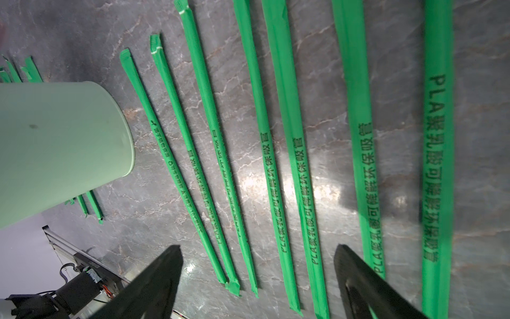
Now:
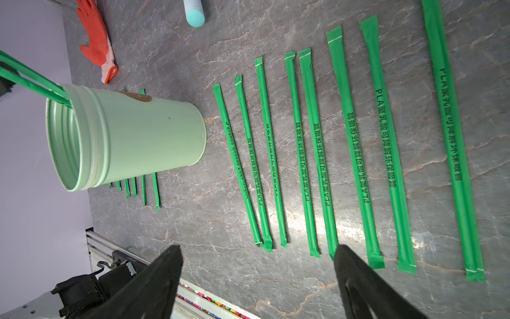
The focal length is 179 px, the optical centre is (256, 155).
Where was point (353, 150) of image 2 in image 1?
[363, 190]
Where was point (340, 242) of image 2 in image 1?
[332, 306]
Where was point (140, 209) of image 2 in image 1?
[84, 217]
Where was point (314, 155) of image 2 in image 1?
[293, 186]
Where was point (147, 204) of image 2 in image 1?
[89, 213]
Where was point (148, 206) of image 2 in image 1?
[92, 216]
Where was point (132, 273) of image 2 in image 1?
[97, 281]
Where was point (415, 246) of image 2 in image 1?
out of view
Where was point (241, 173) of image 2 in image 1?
[188, 199]
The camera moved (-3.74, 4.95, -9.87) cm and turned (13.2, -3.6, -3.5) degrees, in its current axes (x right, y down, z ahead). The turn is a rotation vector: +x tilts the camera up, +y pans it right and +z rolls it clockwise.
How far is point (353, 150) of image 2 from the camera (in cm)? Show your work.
Match in image 1: (363, 190)
Lens distortion: small
With the camera's turn undone = (363, 190) rotated by (-13.2, 3.6, 3.5) degrees = (385, 246)
Shift in y = 246 − 150 = 96 px
Pixels from centre = 246 − 155 = 91 px
Depth = (focal length × move down − pixels from centre × move ahead) ÷ shift = (179 × 4.95 − 91 × (-9.87)) ÷ 96 = (886.05 − (-898.17)) ÷ 96 = 1784.22 ÷ 96 = 18.6 cm
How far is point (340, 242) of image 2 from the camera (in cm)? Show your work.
Match in image 1: (332, 306)
Lens distortion: small, but non-square pixels can throw off triangulation
Depth ≈ 20.8 cm
